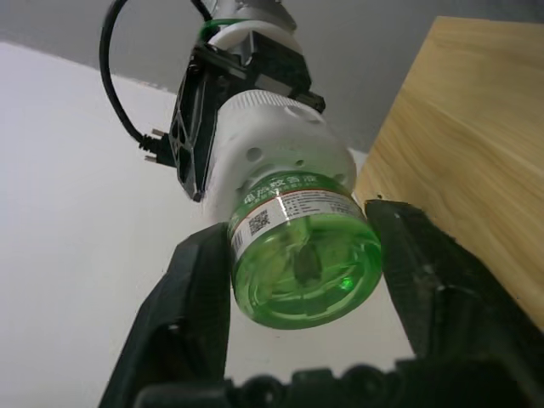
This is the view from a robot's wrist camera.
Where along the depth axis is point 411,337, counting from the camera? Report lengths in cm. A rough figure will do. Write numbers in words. Eight centimetres.
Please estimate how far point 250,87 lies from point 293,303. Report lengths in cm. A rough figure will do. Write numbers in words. Eleven centimetres.
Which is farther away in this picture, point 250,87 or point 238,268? Point 250,87.
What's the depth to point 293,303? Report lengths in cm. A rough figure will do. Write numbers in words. Ten centimetres.
